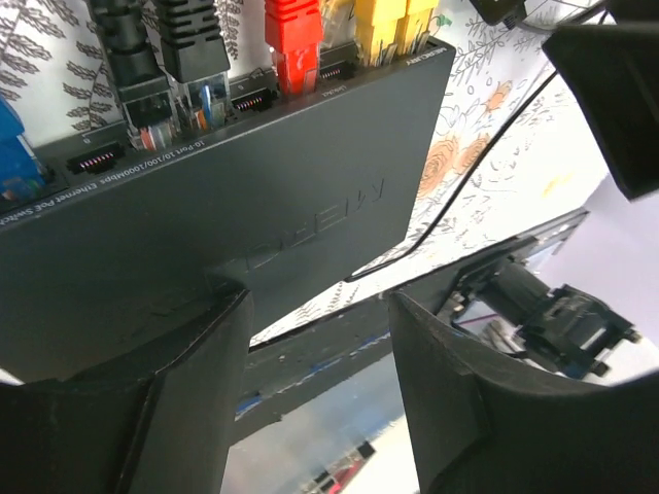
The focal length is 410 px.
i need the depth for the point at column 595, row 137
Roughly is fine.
approximately 17cm
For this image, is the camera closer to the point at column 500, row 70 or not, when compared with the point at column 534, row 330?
yes
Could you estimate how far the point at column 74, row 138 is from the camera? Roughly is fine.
approximately 10cm
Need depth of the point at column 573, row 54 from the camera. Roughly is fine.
approximately 17cm
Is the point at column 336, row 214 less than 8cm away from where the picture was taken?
no
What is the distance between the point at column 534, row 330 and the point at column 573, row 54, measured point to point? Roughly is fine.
approximately 32cm
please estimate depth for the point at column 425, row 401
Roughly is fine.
approximately 10cm
